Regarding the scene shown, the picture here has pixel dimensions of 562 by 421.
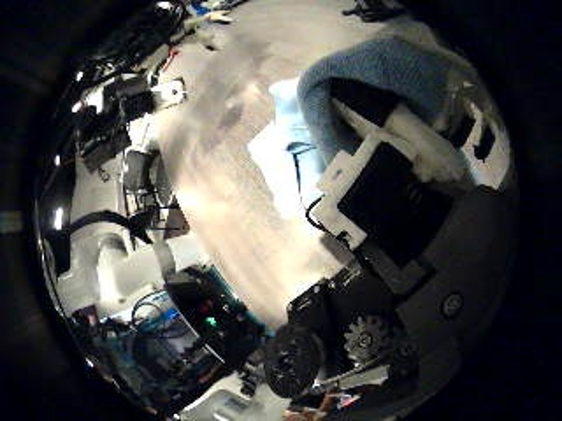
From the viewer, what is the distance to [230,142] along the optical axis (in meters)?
0.185

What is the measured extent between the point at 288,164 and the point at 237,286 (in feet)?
0.749

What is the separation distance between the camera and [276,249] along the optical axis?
17.2 centimetres

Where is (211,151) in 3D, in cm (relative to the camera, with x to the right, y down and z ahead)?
(-11.3, -9.6, 20.5)

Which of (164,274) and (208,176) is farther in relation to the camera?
(164,274)

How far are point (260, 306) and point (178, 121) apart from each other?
47.1cm

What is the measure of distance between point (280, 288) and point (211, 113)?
0.322 m

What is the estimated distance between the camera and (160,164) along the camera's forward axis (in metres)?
1.082

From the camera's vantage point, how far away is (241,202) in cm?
18.9

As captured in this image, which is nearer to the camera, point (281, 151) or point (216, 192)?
point (281, 151)

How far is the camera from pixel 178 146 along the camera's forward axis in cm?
26.1

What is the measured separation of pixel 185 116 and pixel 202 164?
0.170 metres

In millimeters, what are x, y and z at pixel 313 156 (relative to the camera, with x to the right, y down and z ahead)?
(39, -53, 133)

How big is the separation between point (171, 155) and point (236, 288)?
0.367 m

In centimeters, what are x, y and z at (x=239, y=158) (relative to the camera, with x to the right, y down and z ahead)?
(-5.4, -7.0, 18.1)

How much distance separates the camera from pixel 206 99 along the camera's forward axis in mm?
203

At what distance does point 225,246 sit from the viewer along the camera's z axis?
0.217 meters

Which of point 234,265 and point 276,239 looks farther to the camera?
point 234,265

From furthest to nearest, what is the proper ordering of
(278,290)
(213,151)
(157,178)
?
(157,178) → (213,151) → (278,290)

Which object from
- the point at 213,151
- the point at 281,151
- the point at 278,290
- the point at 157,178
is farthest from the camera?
the point at 157,178

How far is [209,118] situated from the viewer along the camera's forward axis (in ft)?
0.660

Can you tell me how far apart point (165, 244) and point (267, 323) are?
30.7 centimetres

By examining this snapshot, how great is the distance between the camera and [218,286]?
39.2 cm
